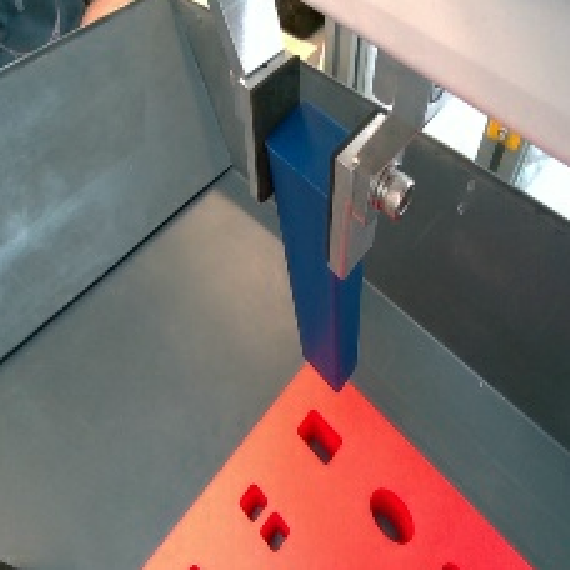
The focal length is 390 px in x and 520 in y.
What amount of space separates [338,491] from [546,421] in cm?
22.5

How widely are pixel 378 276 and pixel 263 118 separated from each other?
356mm

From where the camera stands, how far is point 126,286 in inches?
19.08

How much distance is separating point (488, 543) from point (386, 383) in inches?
5.84

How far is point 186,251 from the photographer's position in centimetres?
50.9

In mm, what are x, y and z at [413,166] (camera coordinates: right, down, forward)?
(130, -90, 392)

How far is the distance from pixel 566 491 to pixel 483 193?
223 millimetres

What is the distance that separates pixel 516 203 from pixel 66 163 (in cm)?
49.1

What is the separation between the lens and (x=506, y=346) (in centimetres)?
38.1

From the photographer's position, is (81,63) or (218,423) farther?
(81,63)

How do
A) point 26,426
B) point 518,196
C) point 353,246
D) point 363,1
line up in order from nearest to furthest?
point 363,1
point 353,246
point 518,196
point 26,426

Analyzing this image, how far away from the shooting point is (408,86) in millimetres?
98

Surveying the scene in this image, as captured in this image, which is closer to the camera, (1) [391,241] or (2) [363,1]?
(2) [363,1]

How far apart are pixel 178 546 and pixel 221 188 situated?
0.37m

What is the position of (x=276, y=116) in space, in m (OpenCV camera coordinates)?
(-0.003, -0.044, 0.137)

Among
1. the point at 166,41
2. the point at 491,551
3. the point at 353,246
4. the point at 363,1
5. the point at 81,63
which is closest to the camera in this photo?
the point at 363,1

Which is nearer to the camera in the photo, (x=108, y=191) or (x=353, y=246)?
(x=353, y=246)

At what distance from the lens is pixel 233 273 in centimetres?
49.0

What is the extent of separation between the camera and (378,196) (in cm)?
11.0

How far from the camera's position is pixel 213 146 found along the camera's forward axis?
57.2 centimetres

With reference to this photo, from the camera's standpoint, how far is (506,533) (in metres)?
0.34

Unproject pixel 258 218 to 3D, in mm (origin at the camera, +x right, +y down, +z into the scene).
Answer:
(-36, -68, 534)

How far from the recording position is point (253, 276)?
48.7cm
